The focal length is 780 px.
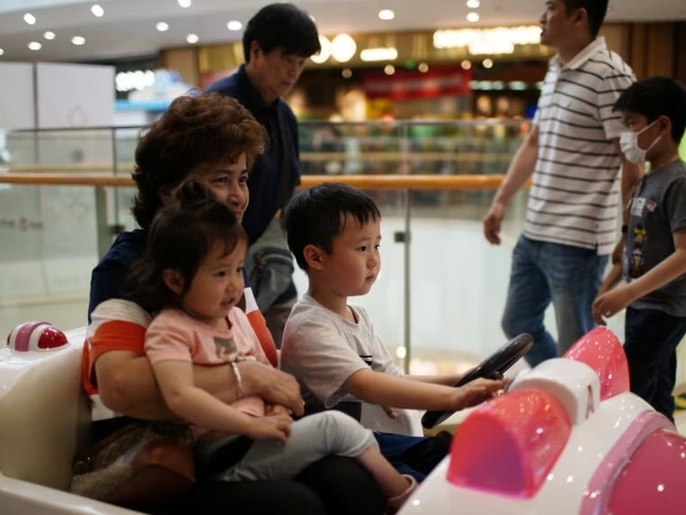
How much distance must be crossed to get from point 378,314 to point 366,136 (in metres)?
3.72

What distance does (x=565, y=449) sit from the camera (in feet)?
3.77

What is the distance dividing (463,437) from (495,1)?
597cm

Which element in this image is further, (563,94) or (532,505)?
(563,94)

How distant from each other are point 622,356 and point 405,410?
461mm

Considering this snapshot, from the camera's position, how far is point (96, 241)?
14.0ft

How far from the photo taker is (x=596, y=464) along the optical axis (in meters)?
1.14

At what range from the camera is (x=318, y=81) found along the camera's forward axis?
46.6 ft

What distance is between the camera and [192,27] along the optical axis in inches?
424

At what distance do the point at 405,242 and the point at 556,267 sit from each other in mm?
1197

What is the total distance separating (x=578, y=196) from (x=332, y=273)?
1324 millimetres

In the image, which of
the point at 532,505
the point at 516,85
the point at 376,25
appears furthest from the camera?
the point at 516,85

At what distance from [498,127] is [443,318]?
3337 millimetres

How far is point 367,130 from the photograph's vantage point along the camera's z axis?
7254 mm

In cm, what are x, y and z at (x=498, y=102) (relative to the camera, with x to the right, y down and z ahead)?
(258, -257, 1285)

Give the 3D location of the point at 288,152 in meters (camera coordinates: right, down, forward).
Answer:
(-0.17, -0.33, 2.49)

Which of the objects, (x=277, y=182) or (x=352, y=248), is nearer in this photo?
(x=352, y=248)

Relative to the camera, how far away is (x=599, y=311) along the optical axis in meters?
2.16

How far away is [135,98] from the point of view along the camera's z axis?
11.7 meters

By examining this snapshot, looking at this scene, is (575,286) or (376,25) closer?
(575,286)

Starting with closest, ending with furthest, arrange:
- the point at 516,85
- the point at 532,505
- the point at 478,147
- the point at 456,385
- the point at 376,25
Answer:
the point at 532,505, the point at 456,385, the point at 478,147, the point at 376,25, the point at 516,85

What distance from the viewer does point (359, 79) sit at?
559 inches

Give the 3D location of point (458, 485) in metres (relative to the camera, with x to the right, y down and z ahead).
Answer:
(0.16, 0.32, 1.09)
